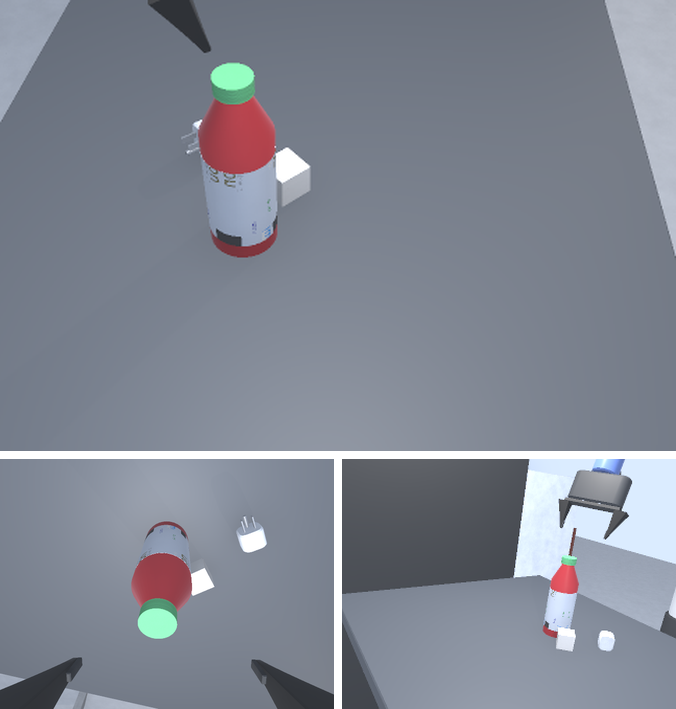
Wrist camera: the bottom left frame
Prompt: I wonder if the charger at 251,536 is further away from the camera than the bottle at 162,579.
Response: Yes.

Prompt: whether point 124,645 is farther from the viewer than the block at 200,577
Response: Yes.

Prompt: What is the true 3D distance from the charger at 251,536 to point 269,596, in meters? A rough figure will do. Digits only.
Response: 0.13

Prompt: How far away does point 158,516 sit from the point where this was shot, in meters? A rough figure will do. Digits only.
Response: 0.31

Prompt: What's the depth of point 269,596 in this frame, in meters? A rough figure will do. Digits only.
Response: 0.36

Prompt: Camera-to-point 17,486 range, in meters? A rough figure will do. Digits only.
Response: 0.30

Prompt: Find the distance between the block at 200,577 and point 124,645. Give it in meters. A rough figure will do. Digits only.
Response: 0.21

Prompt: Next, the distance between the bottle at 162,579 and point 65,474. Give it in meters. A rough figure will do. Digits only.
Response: 0.19

